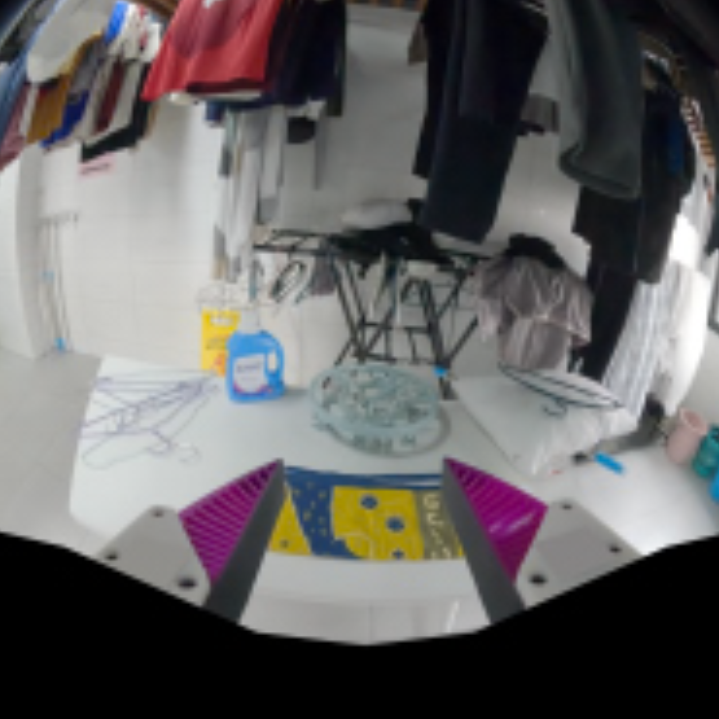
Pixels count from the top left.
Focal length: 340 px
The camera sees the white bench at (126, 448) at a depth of 23.6 inches.
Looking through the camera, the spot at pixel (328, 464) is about 27.3 inches away.
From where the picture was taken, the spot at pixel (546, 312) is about 48.5 inches away.
